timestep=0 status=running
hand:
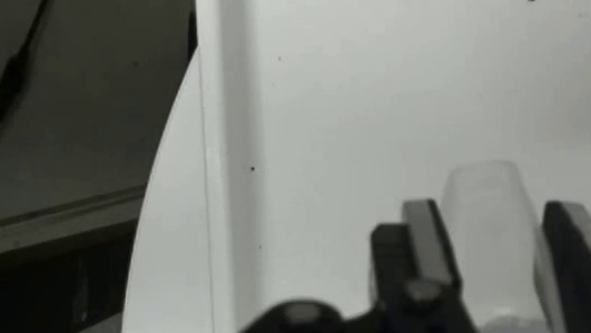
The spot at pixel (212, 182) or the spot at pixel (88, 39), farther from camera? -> The spot at pixel (88, 39)
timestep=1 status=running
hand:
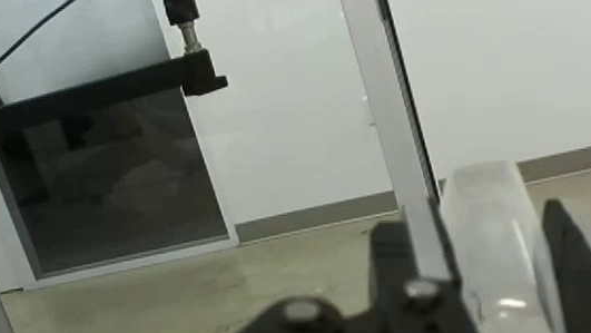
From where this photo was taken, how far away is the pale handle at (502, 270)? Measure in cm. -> 15 cm
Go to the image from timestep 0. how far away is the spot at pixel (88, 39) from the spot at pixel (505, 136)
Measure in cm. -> 110 cm
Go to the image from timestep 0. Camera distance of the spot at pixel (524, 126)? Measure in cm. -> 38 cm
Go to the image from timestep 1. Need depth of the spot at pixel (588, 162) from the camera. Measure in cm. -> 327 cm
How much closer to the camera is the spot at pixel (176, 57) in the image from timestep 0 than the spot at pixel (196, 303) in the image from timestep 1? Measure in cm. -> 207 cm
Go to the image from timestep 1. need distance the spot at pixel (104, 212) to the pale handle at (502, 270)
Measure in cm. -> 386 cm
